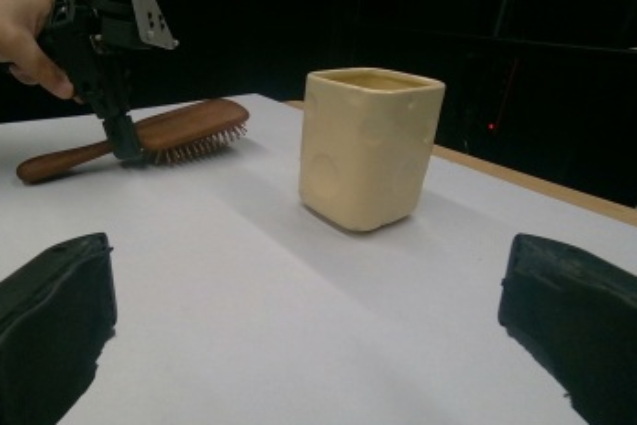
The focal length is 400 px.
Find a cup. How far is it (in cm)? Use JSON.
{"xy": [365, 145], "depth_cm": 26.9}
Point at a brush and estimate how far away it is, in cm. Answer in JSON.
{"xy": [187, 125], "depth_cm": 42.1}
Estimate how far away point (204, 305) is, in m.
0.237
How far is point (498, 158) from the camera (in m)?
1.861
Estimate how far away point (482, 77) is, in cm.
178.8
